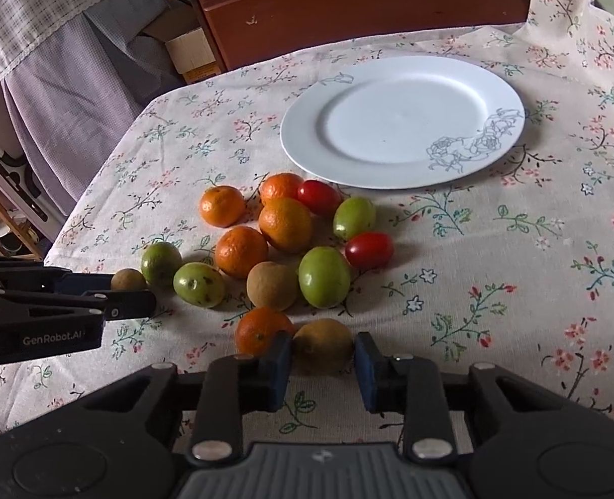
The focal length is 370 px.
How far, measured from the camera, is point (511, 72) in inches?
11.71

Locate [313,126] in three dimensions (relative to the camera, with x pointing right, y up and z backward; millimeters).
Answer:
(5, 106, -312)

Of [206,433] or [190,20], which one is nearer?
[206,433]

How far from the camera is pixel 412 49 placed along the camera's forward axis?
1.270 ft

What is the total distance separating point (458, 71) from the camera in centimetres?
30.9

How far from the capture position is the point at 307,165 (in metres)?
0.270

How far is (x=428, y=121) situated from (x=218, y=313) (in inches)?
8.62

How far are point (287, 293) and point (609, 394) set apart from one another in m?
0.172

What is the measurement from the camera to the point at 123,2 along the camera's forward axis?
518 mm

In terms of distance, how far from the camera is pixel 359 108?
1.051 feet

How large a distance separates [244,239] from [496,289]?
144 mm

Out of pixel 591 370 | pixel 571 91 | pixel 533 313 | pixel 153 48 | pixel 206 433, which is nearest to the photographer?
pixel 206 433

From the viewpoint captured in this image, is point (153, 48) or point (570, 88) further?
point (153, 48)

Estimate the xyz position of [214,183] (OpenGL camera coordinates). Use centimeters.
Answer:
(-8.0, 5.8, -31.5)

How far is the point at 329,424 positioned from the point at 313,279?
0.073 meters

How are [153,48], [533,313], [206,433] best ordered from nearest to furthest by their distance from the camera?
[206,433]
[533,313]
[153,48]

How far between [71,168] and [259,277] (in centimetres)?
64.3

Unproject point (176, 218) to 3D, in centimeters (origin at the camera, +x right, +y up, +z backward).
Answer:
(-10.9, 2.6, -30.0)

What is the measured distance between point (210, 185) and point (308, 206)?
12.1cm

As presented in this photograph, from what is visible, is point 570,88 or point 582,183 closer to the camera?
point 582,183

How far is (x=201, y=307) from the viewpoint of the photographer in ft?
0.707

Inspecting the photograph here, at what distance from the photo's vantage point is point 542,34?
32.5cm

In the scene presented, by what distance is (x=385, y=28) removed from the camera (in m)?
0.400
